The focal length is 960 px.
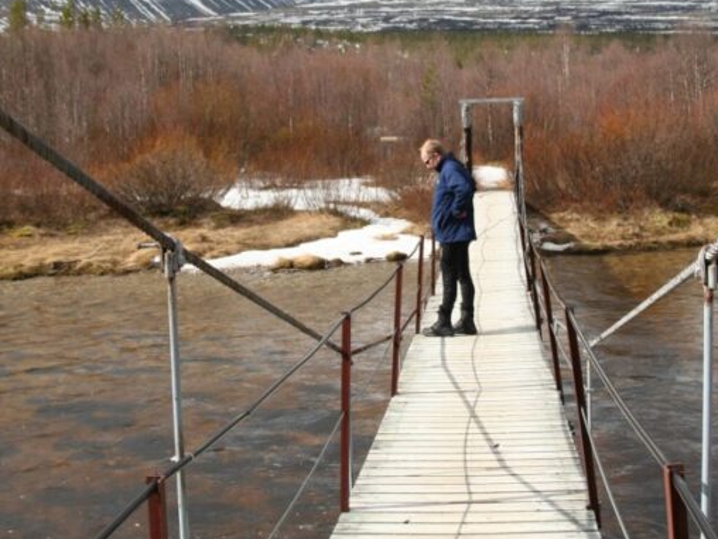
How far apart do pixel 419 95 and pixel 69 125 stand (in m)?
16.3

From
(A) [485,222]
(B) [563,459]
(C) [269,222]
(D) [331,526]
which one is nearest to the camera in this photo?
(B) [563,459]

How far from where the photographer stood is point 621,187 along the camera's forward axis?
2716 centimetres

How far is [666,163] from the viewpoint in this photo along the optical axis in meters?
27.5

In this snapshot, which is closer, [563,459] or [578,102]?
[563,459]

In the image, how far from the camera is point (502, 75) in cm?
4862

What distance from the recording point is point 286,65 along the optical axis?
161 feet

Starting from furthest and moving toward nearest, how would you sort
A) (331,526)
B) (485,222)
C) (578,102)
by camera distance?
(578,102) → (485,222) → (331,526)

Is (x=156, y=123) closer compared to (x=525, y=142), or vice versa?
(x=525, y=142)

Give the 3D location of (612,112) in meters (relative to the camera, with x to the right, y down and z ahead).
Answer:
(8.21, -5.08, 30.41)

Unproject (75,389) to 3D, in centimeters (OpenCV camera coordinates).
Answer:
(-370, 155, 1280)

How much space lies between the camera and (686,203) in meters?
27.3

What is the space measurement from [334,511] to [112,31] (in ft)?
151

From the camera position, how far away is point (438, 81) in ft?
154

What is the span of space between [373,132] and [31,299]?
24.3 meters

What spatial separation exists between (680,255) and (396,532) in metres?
19.1

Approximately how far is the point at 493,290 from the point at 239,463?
4.26 metres

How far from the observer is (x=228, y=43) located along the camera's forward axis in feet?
193

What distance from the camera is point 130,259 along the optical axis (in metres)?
23.2

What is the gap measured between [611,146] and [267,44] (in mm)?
51035

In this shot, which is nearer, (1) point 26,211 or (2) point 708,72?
(1) point 26,211

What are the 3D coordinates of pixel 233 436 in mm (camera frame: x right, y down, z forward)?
(-1365, 1810, 10713)

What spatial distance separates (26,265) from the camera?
2307cm
